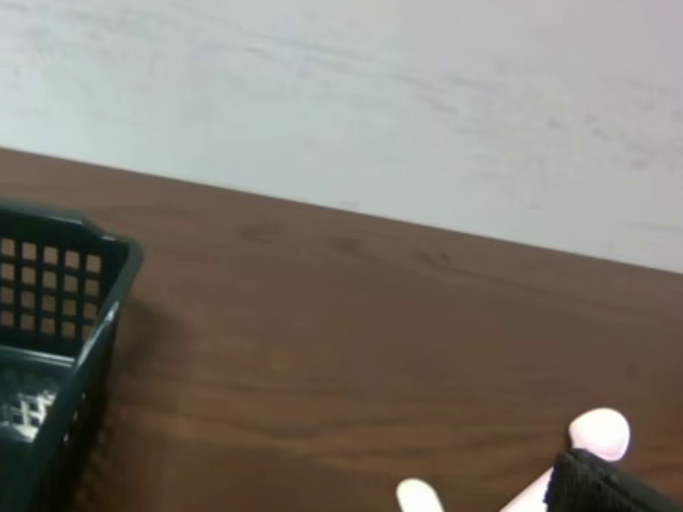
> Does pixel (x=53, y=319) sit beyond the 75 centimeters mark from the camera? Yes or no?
No.
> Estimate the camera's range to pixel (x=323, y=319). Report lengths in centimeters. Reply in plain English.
Measured from the camera, pixel (x=323, y=319) is 44.1 centimeters away.
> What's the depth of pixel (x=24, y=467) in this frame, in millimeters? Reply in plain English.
From the lens, pixel (x=24, y=467) is about 180 millimeters away.
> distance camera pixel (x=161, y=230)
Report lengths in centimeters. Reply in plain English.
Pixel (x=161, y=230) has a depth from the camera of 49.9 centimeters.
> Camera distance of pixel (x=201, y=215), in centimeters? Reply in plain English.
The estimated depth of pixel (x=201, y=215) from the camera is 54.2 centimeters.
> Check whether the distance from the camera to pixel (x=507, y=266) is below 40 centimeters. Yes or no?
No.
